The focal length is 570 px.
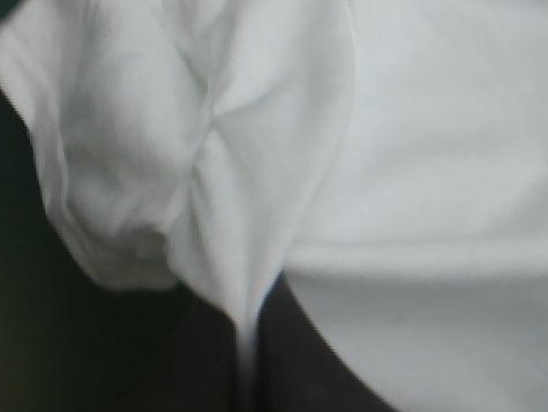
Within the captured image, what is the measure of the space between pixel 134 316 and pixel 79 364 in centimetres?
3.5

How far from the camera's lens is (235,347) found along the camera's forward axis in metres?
0.094

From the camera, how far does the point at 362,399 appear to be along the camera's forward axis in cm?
7.5

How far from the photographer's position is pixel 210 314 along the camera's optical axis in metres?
0.096

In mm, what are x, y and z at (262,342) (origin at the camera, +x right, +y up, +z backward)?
(-2, -21, -91)

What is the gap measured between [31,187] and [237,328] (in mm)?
220

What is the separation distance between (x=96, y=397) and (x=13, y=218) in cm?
9.8

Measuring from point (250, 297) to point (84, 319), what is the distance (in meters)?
0.209

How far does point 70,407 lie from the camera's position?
0.288 m

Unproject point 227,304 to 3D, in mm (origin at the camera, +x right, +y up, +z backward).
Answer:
(-8, -17, -100)

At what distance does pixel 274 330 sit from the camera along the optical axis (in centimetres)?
9.2

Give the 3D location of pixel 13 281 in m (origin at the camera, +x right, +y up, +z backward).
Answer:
(-0.130, -0.037, -0.284)

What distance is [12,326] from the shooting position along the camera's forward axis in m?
0.284

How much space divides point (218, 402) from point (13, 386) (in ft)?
0.827

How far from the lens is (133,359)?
0.951 ft

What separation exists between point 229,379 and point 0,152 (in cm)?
24.2

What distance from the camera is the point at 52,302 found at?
286 mm

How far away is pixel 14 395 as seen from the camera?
285 mm
